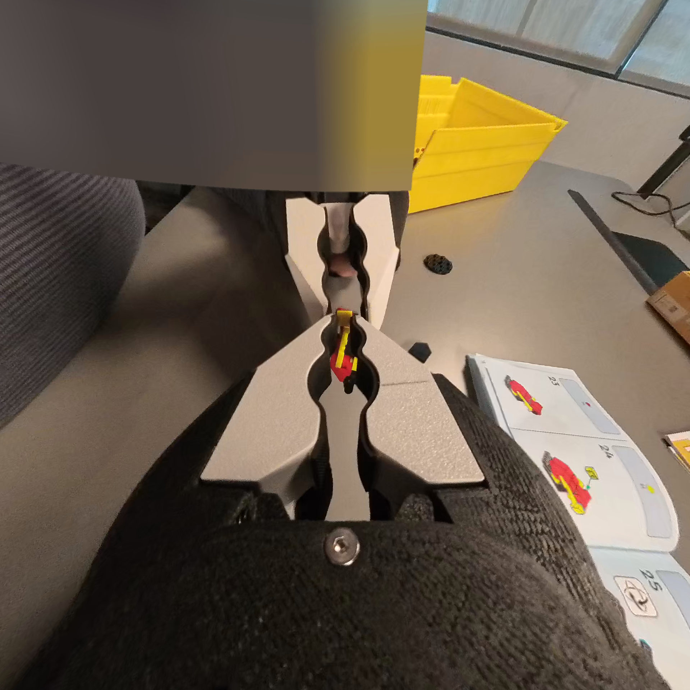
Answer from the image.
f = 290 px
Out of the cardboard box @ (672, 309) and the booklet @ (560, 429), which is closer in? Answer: I'd say the booklet.
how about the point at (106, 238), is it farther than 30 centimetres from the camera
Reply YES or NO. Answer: NO.
